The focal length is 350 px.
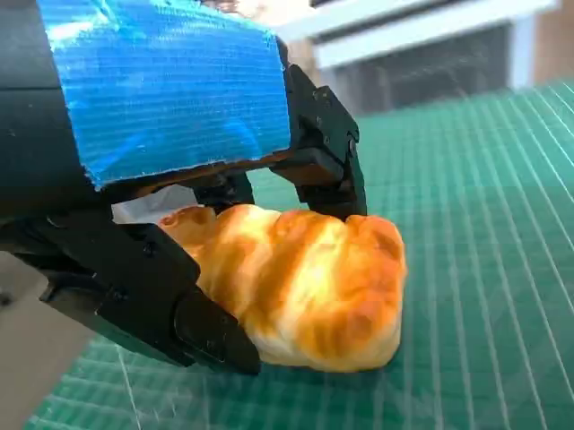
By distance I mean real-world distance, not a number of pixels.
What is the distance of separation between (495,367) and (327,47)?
880 mm

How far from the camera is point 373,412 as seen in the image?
11.9 centimetres

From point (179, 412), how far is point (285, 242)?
0.273 feet

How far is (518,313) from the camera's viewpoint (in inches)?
5.20

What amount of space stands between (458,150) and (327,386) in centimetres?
18.6

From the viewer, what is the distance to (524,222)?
16.9cm

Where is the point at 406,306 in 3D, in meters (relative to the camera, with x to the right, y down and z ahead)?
(0.052, 0.038, 0.150)

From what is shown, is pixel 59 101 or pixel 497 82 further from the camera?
pixel 497 82

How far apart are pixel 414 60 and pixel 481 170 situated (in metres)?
0.79

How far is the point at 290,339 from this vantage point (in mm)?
114

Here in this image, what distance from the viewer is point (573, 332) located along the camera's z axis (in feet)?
0.40

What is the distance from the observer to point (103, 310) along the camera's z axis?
0.237ft

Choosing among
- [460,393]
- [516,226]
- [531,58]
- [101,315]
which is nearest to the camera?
[101,315]

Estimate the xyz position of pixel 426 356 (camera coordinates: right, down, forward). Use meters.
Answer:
(0.052, 0.052, 0.129)

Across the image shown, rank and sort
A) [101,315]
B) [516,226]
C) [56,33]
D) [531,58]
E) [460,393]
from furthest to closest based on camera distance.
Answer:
[531,58] > [516,226] > [460,393] > [101,315] > [56,33]

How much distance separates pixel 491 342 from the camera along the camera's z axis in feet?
0.41

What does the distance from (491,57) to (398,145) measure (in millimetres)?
771

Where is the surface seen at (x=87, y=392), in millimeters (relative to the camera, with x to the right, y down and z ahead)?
(-92, 82, 162)

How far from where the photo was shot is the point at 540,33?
0.78 metres

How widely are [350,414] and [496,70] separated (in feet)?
3.23

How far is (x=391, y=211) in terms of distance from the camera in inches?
8.13

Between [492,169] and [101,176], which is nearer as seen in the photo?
[101,176]
